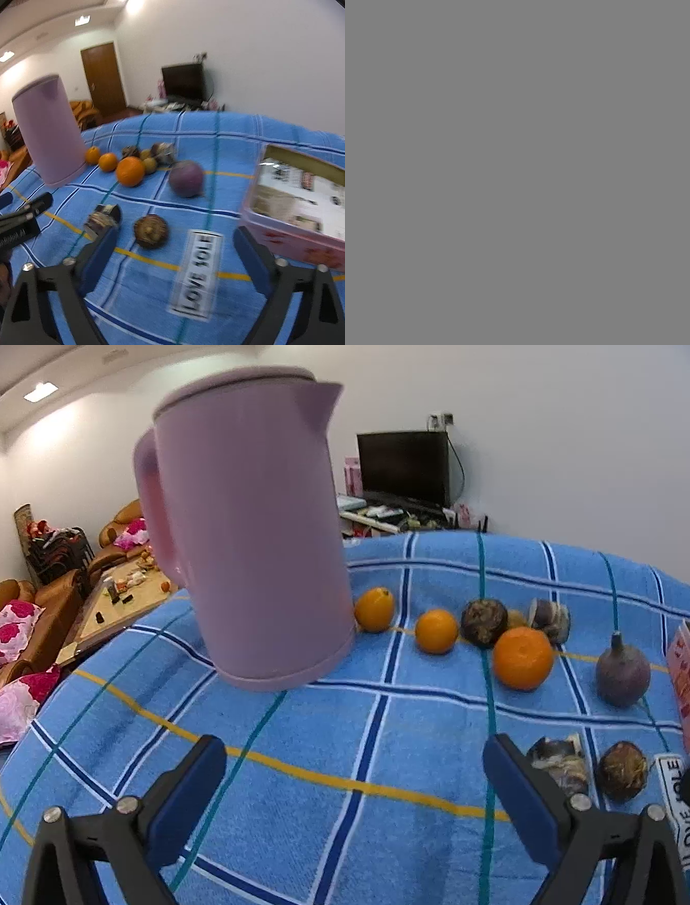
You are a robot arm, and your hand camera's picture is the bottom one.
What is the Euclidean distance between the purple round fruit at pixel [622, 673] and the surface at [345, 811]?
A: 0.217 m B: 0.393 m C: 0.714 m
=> A: 0.217 m
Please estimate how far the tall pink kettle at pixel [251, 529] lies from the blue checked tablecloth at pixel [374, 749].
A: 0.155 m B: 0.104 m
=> A: 0.155 m
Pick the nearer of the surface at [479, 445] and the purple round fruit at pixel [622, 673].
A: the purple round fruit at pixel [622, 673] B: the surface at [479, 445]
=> A: the purple round fruit at pixel [622, 673]
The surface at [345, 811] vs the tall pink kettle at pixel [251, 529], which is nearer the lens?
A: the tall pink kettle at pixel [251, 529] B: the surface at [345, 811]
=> B: the surface at [345, 811]
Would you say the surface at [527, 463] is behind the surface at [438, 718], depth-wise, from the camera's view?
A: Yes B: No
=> A: Yes
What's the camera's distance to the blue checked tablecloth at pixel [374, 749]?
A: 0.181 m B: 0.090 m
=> A: 0.181 m
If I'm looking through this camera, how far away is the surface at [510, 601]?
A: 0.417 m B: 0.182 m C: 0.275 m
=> C: 0.275 m
